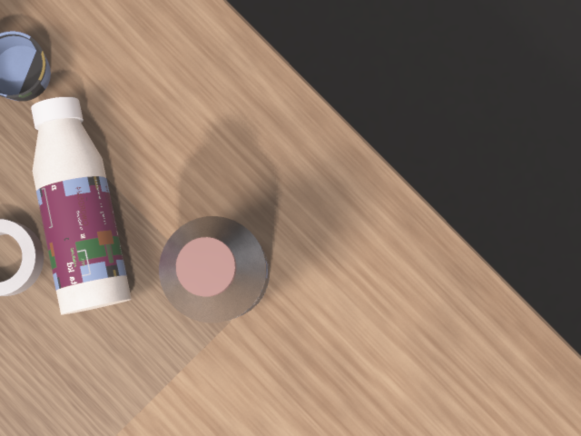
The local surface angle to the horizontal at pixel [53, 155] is 21 deg.
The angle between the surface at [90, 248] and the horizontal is 21 deg.
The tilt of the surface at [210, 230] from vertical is 34 deg.
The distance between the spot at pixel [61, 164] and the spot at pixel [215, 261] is 5.7 inches.
